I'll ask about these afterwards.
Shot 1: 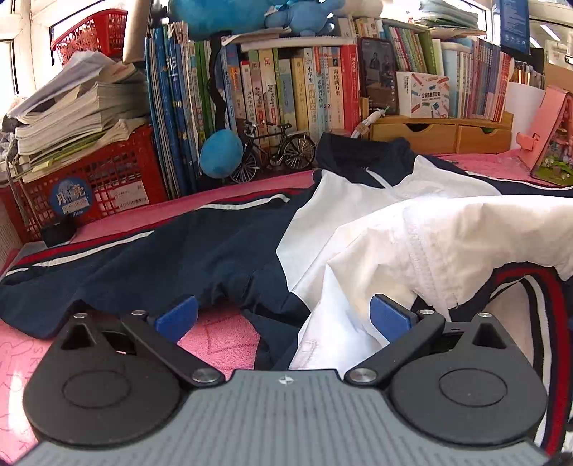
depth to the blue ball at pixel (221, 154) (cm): 38
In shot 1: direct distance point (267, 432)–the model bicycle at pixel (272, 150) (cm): 45
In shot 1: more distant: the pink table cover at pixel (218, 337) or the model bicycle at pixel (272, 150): model bicycle
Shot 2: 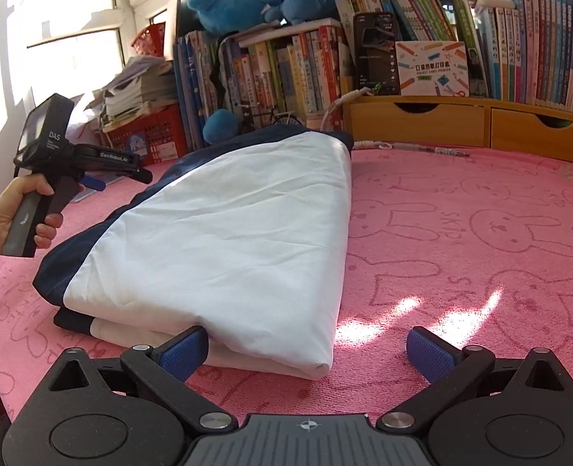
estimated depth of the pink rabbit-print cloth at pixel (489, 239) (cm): 22
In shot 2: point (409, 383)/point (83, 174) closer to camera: point (409, 383)
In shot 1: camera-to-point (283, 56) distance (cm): 40
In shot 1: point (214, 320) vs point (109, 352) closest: point (109, 352)
